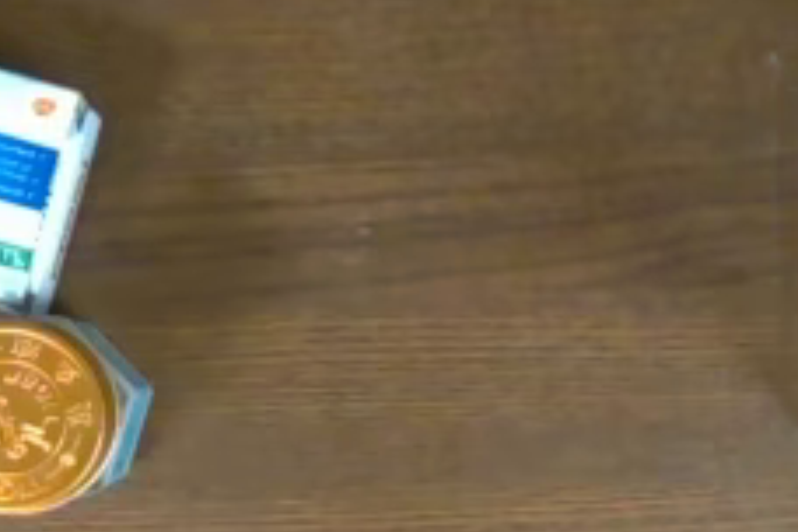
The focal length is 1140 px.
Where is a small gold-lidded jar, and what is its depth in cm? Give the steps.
Position in the image: (26, 418)
Endpoints: (29, 320), (29, 512)
Size in the image = 512 - 320 = 192 px
Physical size ≈ 3.8 cm
Distance = focal length × physical size / size in the image = 1140 × 3.8 / 192 = 22.6 cm
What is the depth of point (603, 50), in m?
0.297
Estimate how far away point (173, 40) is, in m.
0.282
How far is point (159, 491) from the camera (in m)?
0.282
